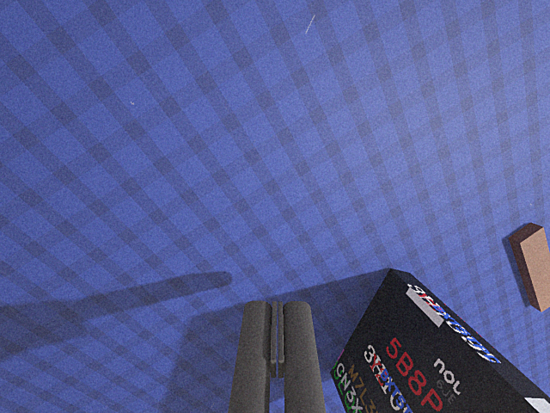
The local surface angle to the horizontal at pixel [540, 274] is 0°.
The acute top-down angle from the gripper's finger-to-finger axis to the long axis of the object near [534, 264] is 53°.
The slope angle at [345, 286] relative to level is 0°.
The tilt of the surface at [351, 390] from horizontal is 90°.
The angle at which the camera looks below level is 66°.
